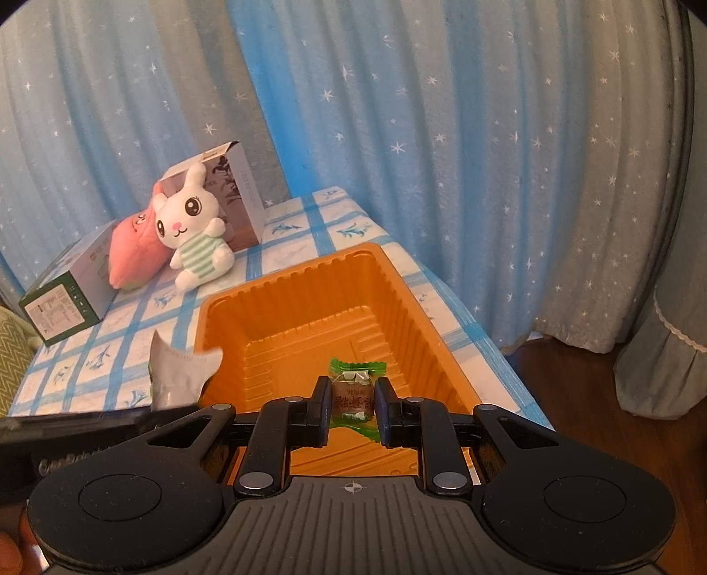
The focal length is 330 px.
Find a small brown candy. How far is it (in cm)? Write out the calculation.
Location: (353, 391)
Edge pixels: (351, 429), (358, 363)
Size in the image = √((358 - 351)² + (429 - 363)²) = 66 px
Real size ≈ 3.0 cm
Depth = focal length × real size / size in the image = 330 × 3.0 / 66 = 15.0 cm
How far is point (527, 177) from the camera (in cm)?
73.6
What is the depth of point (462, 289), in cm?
92.3
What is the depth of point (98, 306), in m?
0.524
